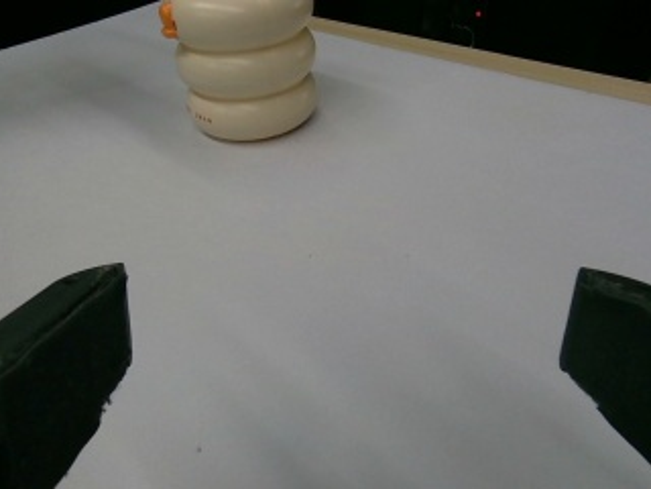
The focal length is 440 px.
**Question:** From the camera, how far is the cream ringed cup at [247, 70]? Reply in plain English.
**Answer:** The cream ringed cup at [247, 70] has a depth from the camera of 0.287 meters.

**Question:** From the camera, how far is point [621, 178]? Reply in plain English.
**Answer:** Point [621, 178] has a depth from the camera of 0.275 meters.

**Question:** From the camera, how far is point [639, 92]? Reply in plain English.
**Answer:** Point [639, 92] has a depth from the camera of 0.396 meters.

